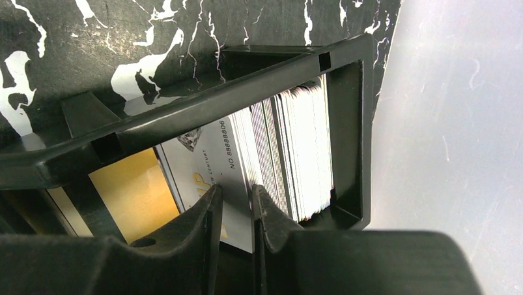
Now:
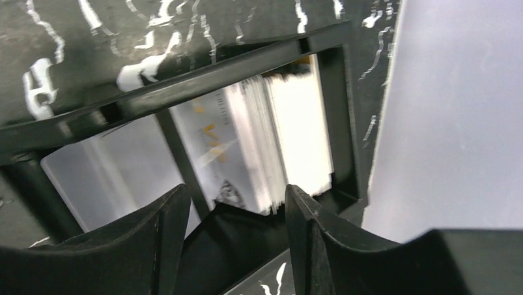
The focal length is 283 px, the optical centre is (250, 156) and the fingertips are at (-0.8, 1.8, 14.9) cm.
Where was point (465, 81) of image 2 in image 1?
[453, 96]
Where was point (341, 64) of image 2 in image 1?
[356, 81]
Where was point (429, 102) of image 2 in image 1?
[417, 114]
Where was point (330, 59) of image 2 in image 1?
[340, 72]
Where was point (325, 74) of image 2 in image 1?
[333, 89]
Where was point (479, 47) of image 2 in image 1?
[468, 64]
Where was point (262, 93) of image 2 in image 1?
[270, 110]
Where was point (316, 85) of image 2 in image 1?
[323, 101]
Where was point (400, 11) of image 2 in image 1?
[396, 22]
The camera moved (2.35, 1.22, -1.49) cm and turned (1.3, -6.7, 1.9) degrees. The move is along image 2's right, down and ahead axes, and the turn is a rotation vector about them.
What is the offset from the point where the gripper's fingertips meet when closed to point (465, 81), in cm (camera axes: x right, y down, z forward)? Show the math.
Same point in image 1: (453, 96)
Lens distortion: small
With the camera's turn undone = (453, 96) rotated by (-1.3, 6.7, -1.9) degrees = (504, 89)
Shift in x = 504 − 465 = 39 px
Pixels from centre = 504 − 250 = 254 px
Depth = (focal length × move right − pixels from centre × move ahead) / shift = (283 × 2.35 − 254 × (-1.49)) / 39 = (665.05 − (-378.46)) / 39 = 1043.51 / 39 = 26.8 cm
Right of the camera ≈ 20.6 cm
Down from the camera ≈ -7.2 cm
From the fingertips = (right, down, depth) − fingertips = (20.6, -7.2, 26.8) − (-0.8, 1.8, 14.9) = (21.4, -9.0, 11.9) cm
Would closing now pinch that exact spot? no
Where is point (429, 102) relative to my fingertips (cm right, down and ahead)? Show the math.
Same point in image 1: (417, 114)
Lens distortion: small
With the camera's turn undone = (417, 114) rotated by (-1.3, 6.7, -1.9) degrees = (463, 111)
Shift in x = 463 − 429 = 34 px
Pixels from centre = 463 − 250 = 213 px
Depth = (focal length × move right − pixels from centre × move ahead) / shift = (283 × 2.35 − 213 × (-1.49)) / 34 = (665.05 − (-317.37)) / 34 = 982.42 / 34 = 28.9 cm
Right of the camera ≈ 18.5 cm
Down from the camera ≈ -5.6 cm
From the fingertips = (right, down, depth) − fingertips = (18.5, -5.6, 28.9) − (-0.8, 1.8, 14.9) = (19.3, -7.4, 14.0) cm
Would closing now pinch that exact spot? no
